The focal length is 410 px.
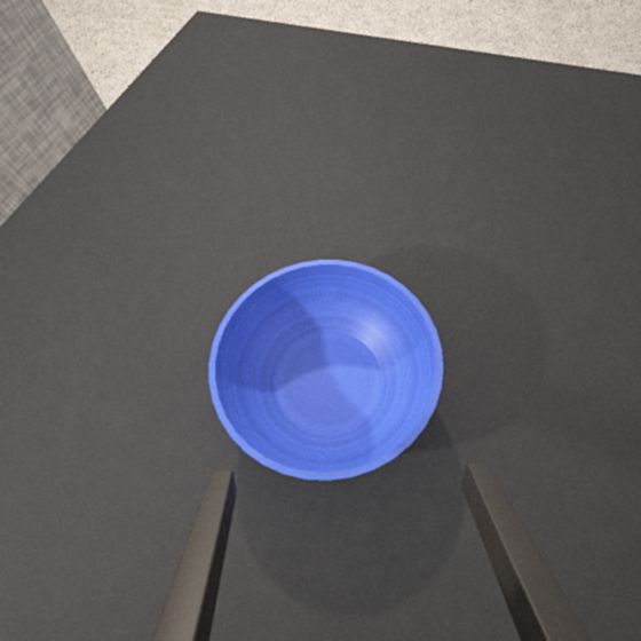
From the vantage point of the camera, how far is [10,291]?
27.3 centimetres

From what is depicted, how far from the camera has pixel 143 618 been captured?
184 millimetres

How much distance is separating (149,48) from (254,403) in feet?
6.696

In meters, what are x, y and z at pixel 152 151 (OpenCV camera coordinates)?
(-0.135, -0.136, 0.326)

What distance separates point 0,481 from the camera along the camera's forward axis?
0.710 ft

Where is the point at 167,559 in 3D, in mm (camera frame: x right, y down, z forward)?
(-73, 114, 194)

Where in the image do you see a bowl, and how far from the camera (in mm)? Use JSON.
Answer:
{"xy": [325, 370], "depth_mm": 227}

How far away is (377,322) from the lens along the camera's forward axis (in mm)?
227

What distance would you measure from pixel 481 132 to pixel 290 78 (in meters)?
0.171

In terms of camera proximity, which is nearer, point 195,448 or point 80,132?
point 195,448

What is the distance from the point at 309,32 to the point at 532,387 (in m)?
0.373

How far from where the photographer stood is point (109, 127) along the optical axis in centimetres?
34.4

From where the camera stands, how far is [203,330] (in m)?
0.249

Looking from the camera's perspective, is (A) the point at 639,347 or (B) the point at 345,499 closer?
(B) the point at 345,499

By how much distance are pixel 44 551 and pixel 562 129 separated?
420 mm

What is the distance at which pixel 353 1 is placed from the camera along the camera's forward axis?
176.3 cm

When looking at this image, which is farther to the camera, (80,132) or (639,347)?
(80,132)

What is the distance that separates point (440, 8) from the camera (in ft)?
5.542
